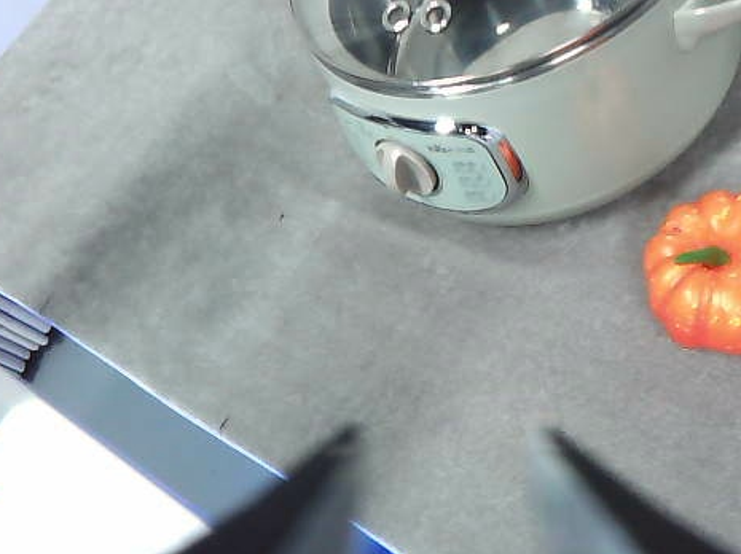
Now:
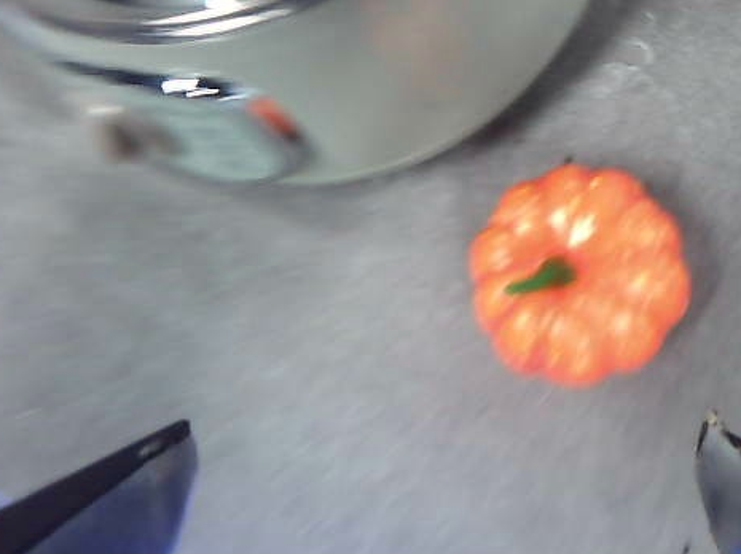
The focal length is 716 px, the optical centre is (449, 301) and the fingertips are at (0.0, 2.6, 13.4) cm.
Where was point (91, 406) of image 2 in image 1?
[340, 391]
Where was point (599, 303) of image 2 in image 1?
out of view
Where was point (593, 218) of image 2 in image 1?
[740, 219]
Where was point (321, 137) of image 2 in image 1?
[533, 175]
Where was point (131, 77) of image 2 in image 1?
[420, 123]
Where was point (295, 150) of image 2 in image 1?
[515, 184]
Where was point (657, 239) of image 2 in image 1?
out of view
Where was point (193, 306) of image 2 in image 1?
[421, 319]
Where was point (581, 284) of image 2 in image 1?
[733, 264]
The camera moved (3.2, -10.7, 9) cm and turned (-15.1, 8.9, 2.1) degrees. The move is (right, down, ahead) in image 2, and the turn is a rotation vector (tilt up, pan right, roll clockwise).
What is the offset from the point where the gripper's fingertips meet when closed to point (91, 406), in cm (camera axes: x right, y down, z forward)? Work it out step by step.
Match in image 1: (340, 391)
Lens distortion: small
Corrected for the turn = (340, 391) rotated by (15.1, -8.9, -2.1) degrees = (222, 207)
Parallax in y = 207 - 406 = -199 px
Pixels from centre = 207 - 301 = -94 px
Depth = (focal length * move down - pixels from centre * move ahead) / parallax = (716 * (-10.7) - (-94) * 9) / (-199) = (-7661.2 - (-846)) / (-199) = -6815.2 / (-199) = 34.2 cm
Right of the camera ~ -16.9 cm
Down from the camera ~ 5.0 cm
From the fingertips = (right, down, depth) - fingertips = (-16.9, 5.0, 34.2) - (0.0, 2.6, 13.4) = (-16.9, 2.4, 20.8) cm
Between the fingers? no
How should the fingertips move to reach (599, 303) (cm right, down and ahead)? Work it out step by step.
Match in image 1: out of view, so can't triangulate
Estimated depth ~ 25.3 cm
Right of the camera = (x - centre x) * depth / focal length = (599 - 449) * 25.3 / 716 = 5.3 cm
Down from the camera = (y - centre y) * depth / focal length = (303 - 301) * 25.3 / 716 = 0.1 cm
From the fingertips = (right, down, depth) - fingertips = (5.3, 0.1, 25.3) - (0.0, 2.6, 13.4) = (5.3, -2.5, 11.9) cm
Between the fingers? no
